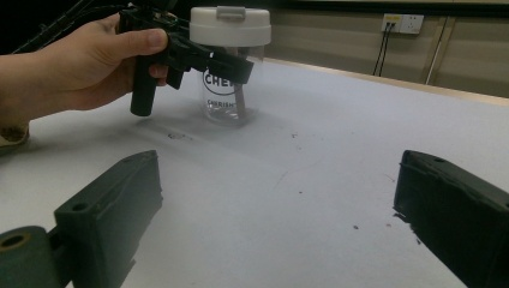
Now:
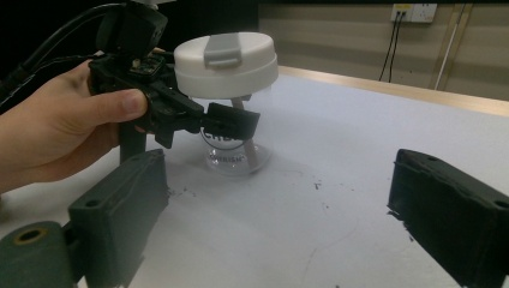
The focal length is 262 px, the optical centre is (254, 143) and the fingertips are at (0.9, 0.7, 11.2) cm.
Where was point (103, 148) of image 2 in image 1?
[122, 89]
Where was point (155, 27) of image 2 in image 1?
out of view
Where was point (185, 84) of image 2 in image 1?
[197, 33]
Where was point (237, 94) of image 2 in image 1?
[238, 44]
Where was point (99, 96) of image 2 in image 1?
[129, 33]
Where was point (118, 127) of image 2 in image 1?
[133, 73]
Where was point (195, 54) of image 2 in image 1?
[209, 9]
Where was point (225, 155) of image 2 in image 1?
[220, 100]
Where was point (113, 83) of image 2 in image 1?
[140, 25]
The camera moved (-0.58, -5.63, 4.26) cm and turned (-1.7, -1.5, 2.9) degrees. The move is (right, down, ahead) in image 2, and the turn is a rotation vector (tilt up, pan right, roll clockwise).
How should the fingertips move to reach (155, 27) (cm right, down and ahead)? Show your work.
In image 1: out of view, so can't triangulate
Depth by eye ≈ 17.8 cm
Right of the camera = (x - centre x) · depth / focal length = (155 - 254) · 17.8 / 262 = -6.7 cm
Down from the camera = (y - centre y) · depth / focal length = (27 - 143) · 17.8 / 262 = -7.9 cm
Offset = (right, down, depth) - fingertips = (-6.7, -7.9, 17.8) - (0.9, 0.7, 11.2) = (-7.6, -8.6, 6.6) cm
Between the fingers? no
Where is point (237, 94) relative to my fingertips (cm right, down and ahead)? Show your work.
In image 1: (238, 44)
Lens distortion: small
With the camera's turn undone = (238, 44) rotated by (1.7, 1.5, -2.9) degrees = (239, 36)
Shift in y = 36 - 94 = -58 px
Pixels from centre = 36 - 143 = -107 px
Depth = (focal length · move down - pixels from centre · move ahead) / shift = (262 · (-5.63) - (-107) · 4.26) / (-58) = (-1475.06 - (-455.82)) / (-58) = -1019.24 / (-58) = 17.6 cm
Right of the camera = (x - centre x) · depth / focal length = (237 - 254) · 17.6 / 262 = -1.1 cm
Down from the camera = (y - centre y) · depth / focal length = (94 - 143) · 17.6 / 262 = -3.3 cm
Offset = (right, down, depth) - fingertips = (-1.1, -3.3, 17.6) - (0.9, 0.7, 11.2) = (-2.0, -4.0, 6.4) cm
Between the fingers? no
